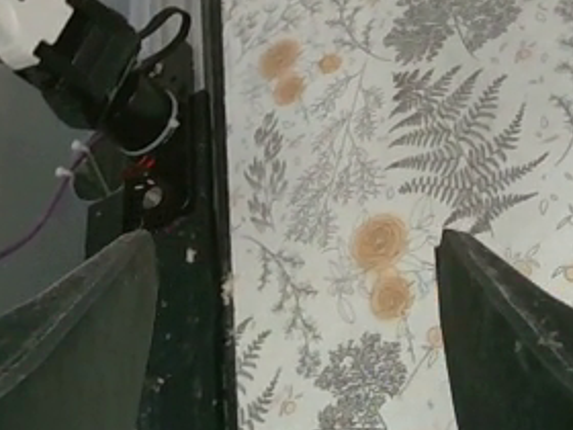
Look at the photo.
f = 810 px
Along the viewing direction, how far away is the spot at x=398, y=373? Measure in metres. 0.473
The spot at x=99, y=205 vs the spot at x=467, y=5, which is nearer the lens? spot at x=467, y=5
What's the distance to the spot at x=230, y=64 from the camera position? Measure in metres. 0.697
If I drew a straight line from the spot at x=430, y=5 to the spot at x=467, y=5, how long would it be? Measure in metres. 0.032
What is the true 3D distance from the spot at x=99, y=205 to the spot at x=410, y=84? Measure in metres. 0.295
